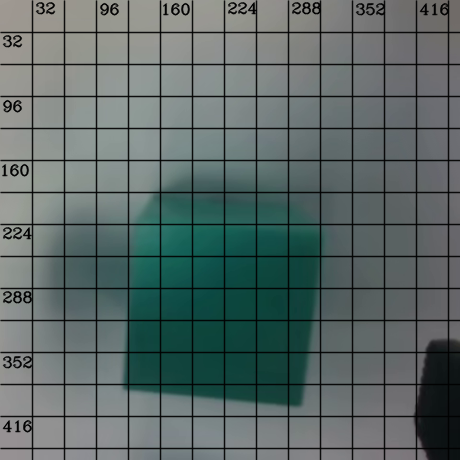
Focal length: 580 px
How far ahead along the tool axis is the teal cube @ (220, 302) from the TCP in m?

0.007 metres.

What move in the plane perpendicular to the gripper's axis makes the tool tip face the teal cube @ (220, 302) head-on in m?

Right by 0.011 metres, then up by 0.013 metres.

